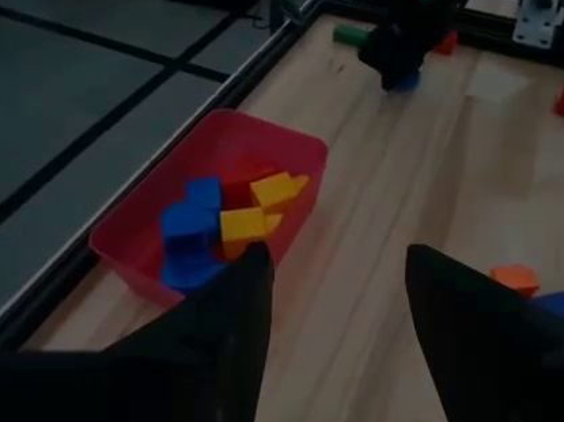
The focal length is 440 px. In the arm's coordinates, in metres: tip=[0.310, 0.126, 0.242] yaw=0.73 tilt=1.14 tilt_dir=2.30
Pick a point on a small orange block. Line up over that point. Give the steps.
Small orange block: pixel (515, 274)
Going straight down, the gripper lands: below the picture
Gap right in the picture ≈ 0.158 m
Gap up in the picture ≈ 0.139 m
Picture right, in the arm's axes = (cos(yaw), sin(yaw)) = (cos(0.73), sin(0.73)) = (0.745, 0.667)
Picture up, in the arm's axes = (-sin(yaw), cos(yaw)) = (-0.667, 0.745)
Move = gap right · picture right + gap up · picture up = 0.158 · (0.745, 0.667) + 0.139 · (-0.667, 0.745) = (0.025, 0.209) m
Goal = tip + move = (0.310, 0.126) + (0.025, 0.209) = (0.335, 0.335) m
Length of the move = √(0.025² + 0.209²) = 0.210 m
Lined up already (within 0.02 m)? 0.210 ≥ 0.02, so no
